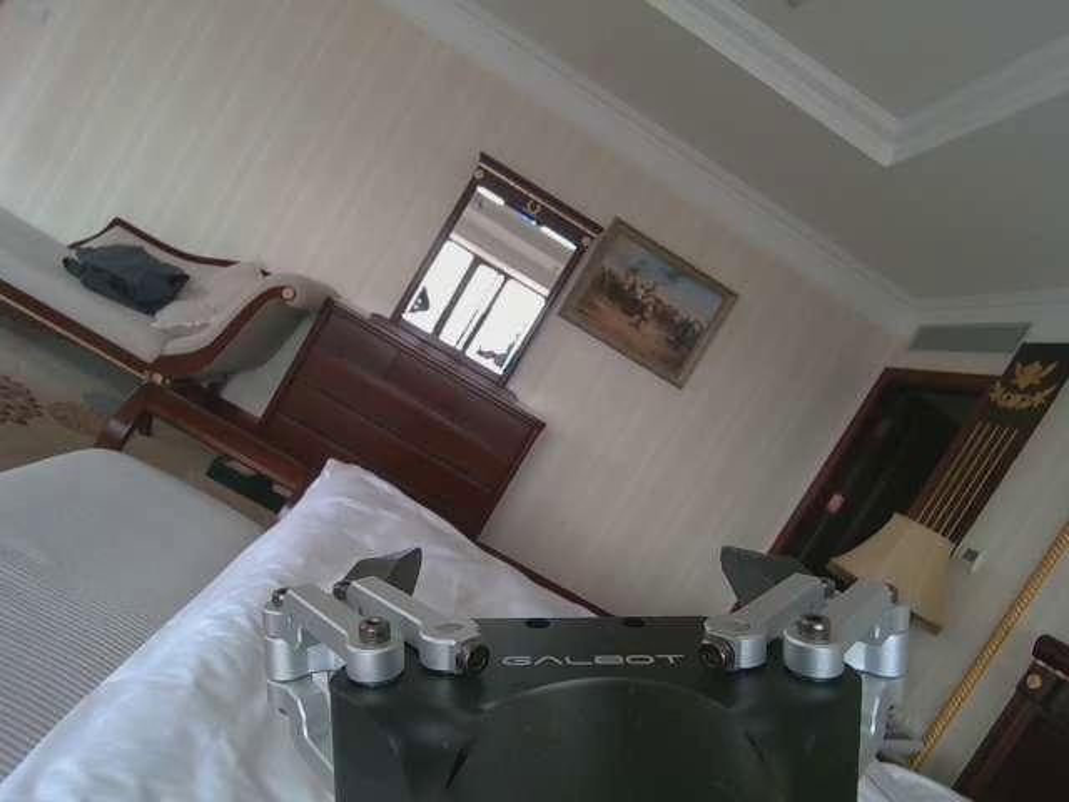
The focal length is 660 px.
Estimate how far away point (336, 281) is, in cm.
344.0
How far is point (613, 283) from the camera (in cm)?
355.1
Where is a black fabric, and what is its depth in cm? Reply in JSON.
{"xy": [124, 274], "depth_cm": 280.0}
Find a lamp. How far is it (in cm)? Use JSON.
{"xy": [907, 555], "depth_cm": 238.8}
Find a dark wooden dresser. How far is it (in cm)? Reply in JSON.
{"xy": [369, 396], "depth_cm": 304.0}
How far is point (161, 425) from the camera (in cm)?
297.8
